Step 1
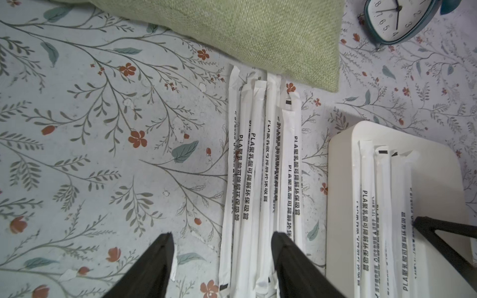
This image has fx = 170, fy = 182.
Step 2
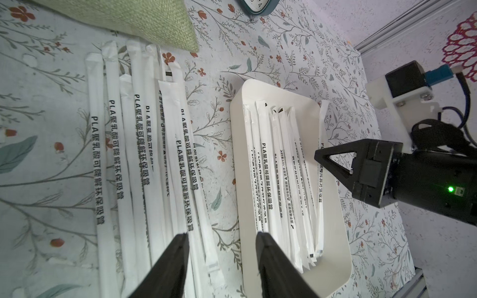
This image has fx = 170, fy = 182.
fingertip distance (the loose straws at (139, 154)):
0.120m.
